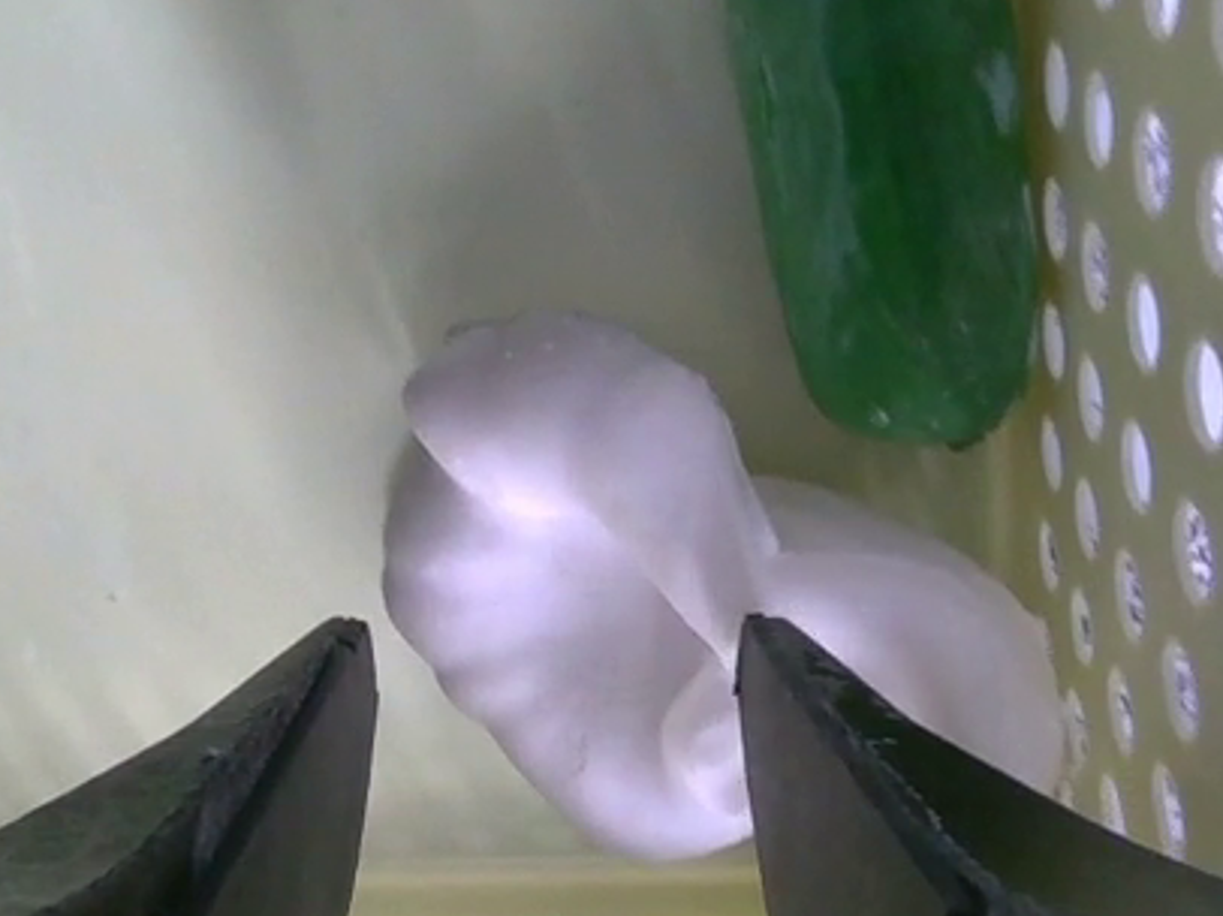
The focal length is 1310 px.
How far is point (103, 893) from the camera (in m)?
0.071
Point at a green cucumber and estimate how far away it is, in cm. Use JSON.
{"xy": [872, 28], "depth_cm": 14.1}
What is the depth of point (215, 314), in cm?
18.8
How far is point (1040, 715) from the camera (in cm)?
15.6
